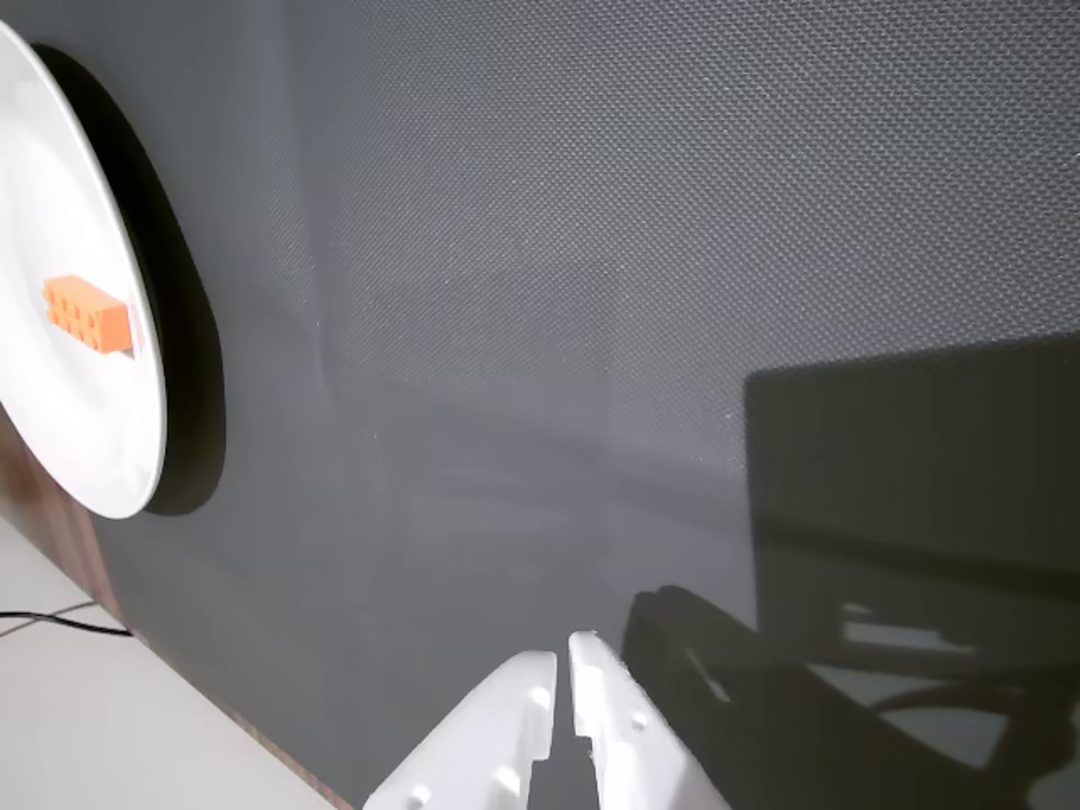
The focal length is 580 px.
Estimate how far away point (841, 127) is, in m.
0.078
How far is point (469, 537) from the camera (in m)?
0.147
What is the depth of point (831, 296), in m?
0.085
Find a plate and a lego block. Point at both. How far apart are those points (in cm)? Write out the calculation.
Plate: at (68, 437), depth ≈ 28.3 cm
Lego block: at (88, 314), depth ≈ 20.9 cm
Difference in the image plane ≈ 7.4 cm
Depth difference = 28.3 − 20.9 = 7.4 cm
Distance = √(difference in the image plane² + depth difference²) = √(7.4² + 7.4²) = 10.5 cm
